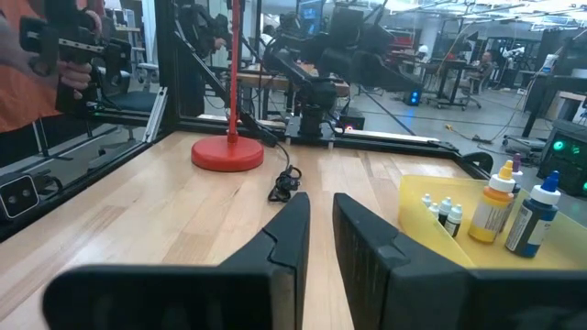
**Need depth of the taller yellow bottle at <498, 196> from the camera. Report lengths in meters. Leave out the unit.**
0.397

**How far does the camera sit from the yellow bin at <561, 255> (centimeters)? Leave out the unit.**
40.3

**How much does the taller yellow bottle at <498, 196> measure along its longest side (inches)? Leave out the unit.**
4.7

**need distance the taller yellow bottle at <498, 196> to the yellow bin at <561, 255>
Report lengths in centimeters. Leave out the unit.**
12.2

